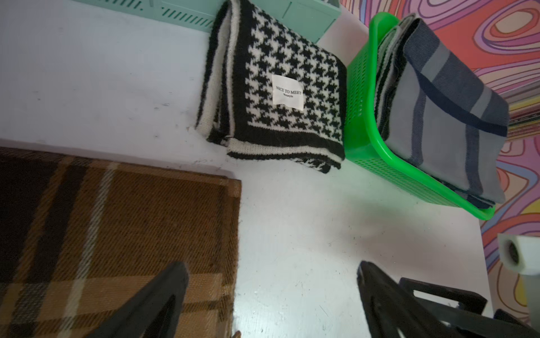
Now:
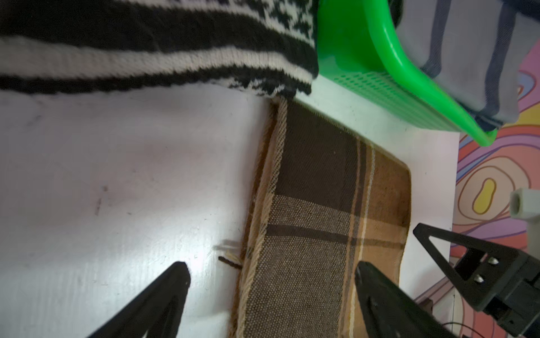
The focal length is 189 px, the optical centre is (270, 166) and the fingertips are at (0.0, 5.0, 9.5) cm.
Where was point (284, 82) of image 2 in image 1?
[326, 161]
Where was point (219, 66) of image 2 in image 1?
[300, 152]
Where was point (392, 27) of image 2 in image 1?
[381, 140]
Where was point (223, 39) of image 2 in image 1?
[304, 143]
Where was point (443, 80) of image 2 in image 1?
[426, 167]
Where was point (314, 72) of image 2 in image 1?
[342, 157]
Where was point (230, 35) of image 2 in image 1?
[307, 141]
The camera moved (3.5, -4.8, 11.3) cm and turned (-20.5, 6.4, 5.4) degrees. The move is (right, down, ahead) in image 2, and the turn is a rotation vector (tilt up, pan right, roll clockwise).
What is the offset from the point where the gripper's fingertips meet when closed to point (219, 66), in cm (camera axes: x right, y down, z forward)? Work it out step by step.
In image 1: (300, 152)
Lens distortion: small
Without the rotation = (300, 152) rotated by (20.5, -6.4, -5.4) degrees = (275, 77)
Parallax in x = 275 - 219 = 56 px
Pixels from centre = 275 - 270 = 5 px
Depth = (focal length * move right - pixels from centre * move ahead) / parallax = (189 * 3.5 - 5 * 11.3) / 56 = (661.5 - 56.5) / 56 = 605 / 56 = 10.8 cm
Right of the camera: about -2.9 cm
Down from the camera: about -5.3 cm
From the fingertips = (right, down, depth) - fingertips = (-2.9, -5.3, 10.8) - (0.0, 5.0, 9.5) = (-2.9, -10.3, 1.3) cm
Would the fingertips close on that exact spot? no
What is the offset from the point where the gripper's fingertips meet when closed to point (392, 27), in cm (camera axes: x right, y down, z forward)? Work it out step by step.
In image 1: (381, 140)
Lens distortion: small, but non-square pixels can throw off triangulation
Estimated depth: about 11.4 cm
Right of the camera: about 7.4 cm
Down from the camera: about -7.8 cm
From the fingertips = (right, down, depth) - fingertips = (7.4, -7.8, 11.4) - (0.0, 5.0, 9.5) = (7.4, -12.8, 1.9) cm
Would the fingertips close on that exact spot? no
